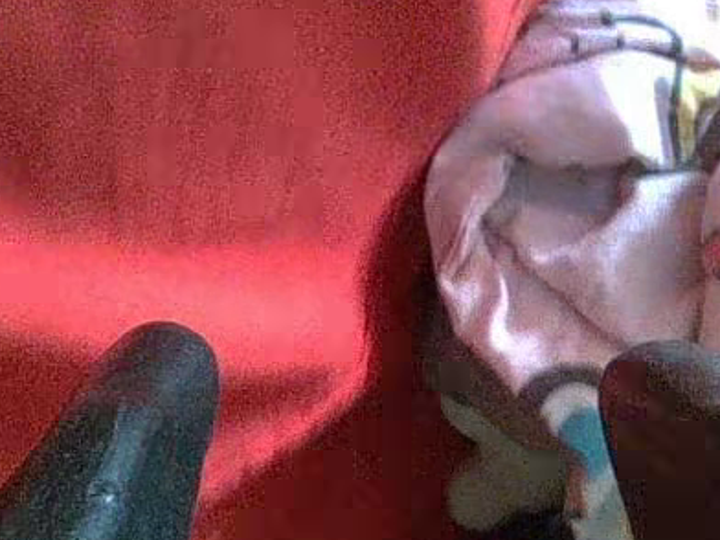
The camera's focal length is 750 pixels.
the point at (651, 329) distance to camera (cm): 27
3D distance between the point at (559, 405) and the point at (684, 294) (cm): 6
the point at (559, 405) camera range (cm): 27
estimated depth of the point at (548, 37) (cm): 30
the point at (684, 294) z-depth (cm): 27
